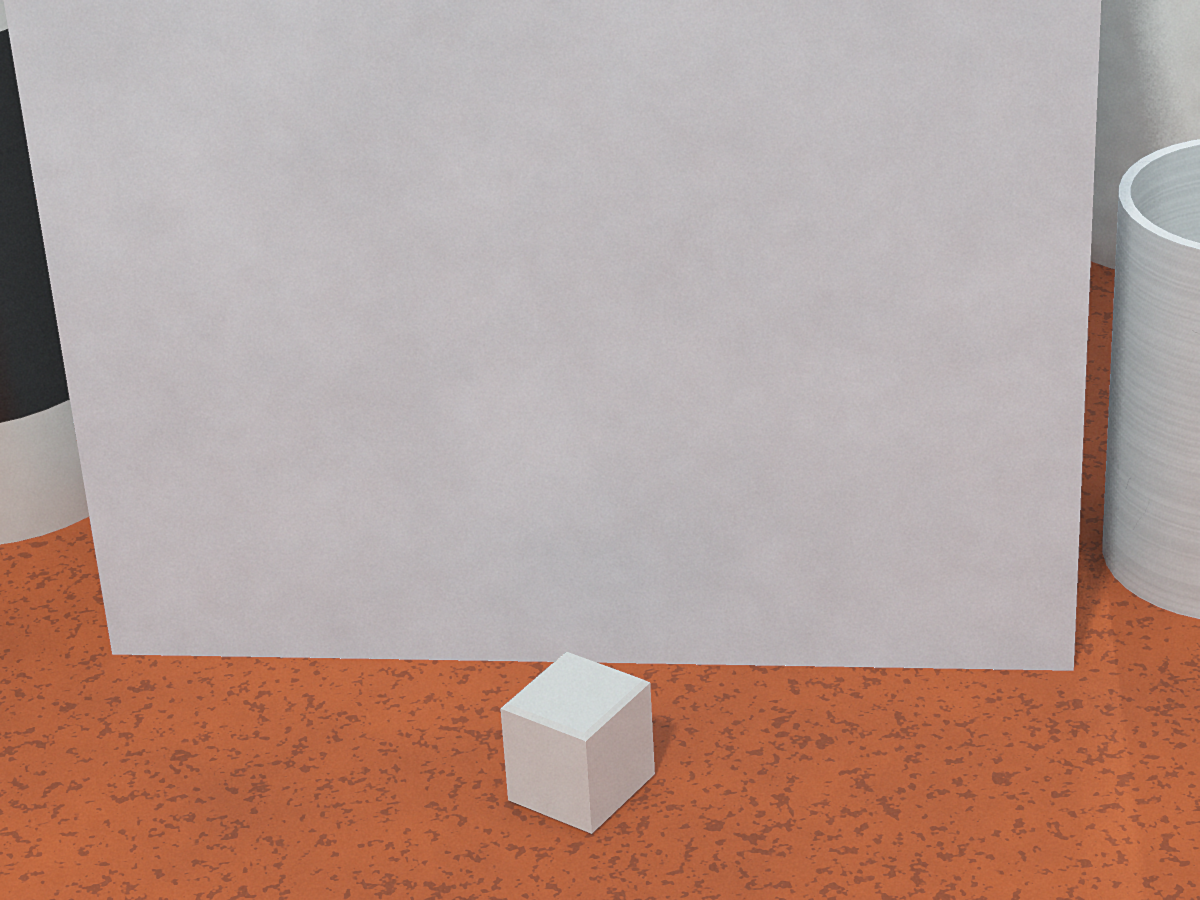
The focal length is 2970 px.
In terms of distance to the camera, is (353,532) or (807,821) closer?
(807,821)

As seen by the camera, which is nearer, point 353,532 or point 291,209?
point 291,209

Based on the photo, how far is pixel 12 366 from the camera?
2.742 ft

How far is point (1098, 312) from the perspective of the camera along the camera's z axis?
947mm

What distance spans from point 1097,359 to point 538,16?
0.288 metres

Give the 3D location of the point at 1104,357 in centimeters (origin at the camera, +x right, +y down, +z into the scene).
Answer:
(15.7, -2.9, 92.3)

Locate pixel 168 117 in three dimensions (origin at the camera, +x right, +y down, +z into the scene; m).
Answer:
(-0.105, -0.081, 0.724)

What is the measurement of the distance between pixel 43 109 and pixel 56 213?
0.029 metres

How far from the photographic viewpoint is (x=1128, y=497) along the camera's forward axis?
0.801 m

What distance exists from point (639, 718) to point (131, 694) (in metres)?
0.147

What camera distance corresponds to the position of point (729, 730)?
0.769 meters

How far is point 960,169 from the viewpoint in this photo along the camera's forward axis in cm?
71.1

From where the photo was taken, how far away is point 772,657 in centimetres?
79.1

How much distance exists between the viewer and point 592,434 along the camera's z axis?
760 mm

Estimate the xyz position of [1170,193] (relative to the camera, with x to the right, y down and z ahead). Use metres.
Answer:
(0.154, -0.069, 0.800)

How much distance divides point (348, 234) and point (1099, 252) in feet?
1.072

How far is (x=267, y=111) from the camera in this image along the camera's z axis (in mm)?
721

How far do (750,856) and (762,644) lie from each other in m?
0.080

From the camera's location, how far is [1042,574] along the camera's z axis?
30.28 inches

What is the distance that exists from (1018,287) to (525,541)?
14.8cm
